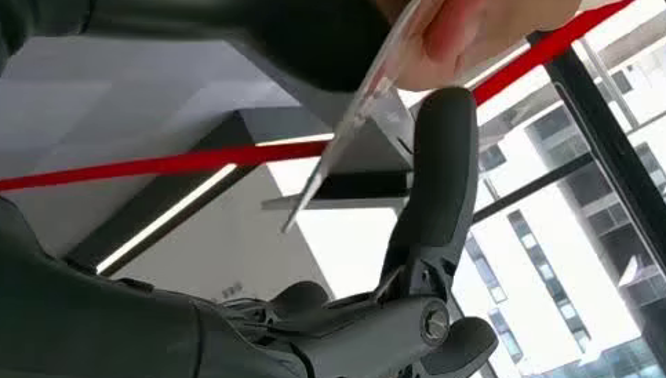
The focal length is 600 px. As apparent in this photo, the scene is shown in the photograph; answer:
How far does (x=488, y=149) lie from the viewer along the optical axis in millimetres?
3723

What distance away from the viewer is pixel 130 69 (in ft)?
7.971

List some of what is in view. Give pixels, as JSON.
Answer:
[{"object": "ID card", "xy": [377, 84]}]

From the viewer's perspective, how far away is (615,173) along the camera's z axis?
2.939 m

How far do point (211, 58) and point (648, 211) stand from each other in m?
2.248

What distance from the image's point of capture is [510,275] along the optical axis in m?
3.709

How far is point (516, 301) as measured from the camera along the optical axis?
146.57 inches

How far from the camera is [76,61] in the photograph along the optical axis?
2218 millimetres

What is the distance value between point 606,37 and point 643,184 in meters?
0.810

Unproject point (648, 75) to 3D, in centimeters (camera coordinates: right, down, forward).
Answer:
(164.8, -59.4, 294.4)

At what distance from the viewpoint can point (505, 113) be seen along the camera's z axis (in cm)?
363.1

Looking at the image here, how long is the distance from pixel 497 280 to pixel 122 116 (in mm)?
2428

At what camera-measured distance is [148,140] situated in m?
3.214

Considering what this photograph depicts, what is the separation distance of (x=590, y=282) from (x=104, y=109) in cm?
279.1

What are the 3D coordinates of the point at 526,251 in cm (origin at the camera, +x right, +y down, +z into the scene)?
(121.4, 39.3, 362.8)
